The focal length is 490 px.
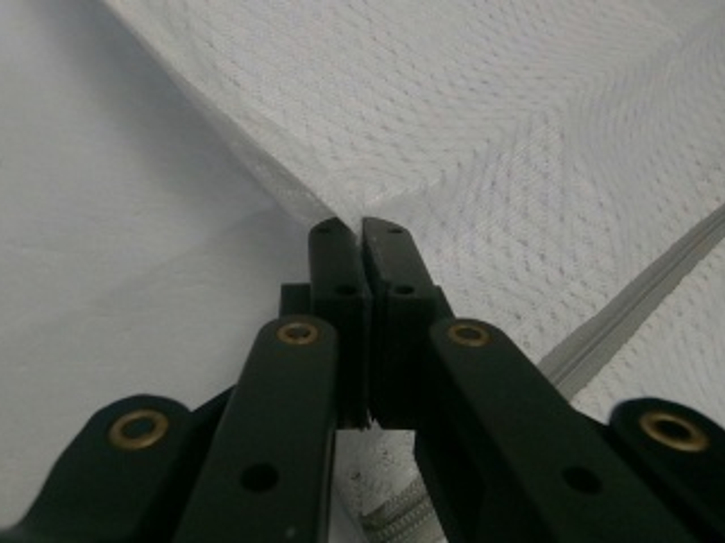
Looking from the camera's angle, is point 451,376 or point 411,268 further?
point 411,268

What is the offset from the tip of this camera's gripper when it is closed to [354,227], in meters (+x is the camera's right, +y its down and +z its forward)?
(0.002, -0.006, 0.012)

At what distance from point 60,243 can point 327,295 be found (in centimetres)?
6.2

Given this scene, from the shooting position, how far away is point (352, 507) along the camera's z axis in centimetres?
9.8

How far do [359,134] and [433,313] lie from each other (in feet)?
0.251

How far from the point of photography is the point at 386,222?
11.3 centimetres

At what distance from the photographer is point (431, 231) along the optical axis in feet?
0.471

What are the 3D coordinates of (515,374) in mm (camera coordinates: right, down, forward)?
(21, 14, 70)

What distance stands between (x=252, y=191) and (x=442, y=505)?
0.073 metres

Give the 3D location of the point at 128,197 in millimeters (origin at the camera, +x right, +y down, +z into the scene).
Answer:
(-54, -17, 109)

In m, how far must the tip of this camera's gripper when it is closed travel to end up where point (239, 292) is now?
0.027

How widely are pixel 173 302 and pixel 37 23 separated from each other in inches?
3.10

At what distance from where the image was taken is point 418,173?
0.480 ft

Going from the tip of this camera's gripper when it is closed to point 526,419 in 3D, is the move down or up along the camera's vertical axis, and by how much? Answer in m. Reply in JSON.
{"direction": "down", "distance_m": 0.022}

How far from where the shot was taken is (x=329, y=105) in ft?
0.463

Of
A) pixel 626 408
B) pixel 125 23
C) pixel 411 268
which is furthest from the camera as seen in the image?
pixel 125 23

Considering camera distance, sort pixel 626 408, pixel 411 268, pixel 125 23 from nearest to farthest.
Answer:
pixel 626 408 < pixel 411 268 < pixel 125 23

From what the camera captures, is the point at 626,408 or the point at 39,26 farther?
the point at 39,26

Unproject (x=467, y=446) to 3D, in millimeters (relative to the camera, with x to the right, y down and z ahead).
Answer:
(13, 23, 65)

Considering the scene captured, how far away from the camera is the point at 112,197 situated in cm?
10.8

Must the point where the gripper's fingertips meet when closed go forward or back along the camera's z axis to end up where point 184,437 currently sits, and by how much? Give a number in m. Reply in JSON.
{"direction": "back", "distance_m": 0.051}

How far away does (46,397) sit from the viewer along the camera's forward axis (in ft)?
0.294

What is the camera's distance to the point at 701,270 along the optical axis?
18.3 centimetres

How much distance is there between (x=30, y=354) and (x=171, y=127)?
6.2cm

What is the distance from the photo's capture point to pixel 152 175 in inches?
4.47

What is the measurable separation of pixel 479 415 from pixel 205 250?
76 mm
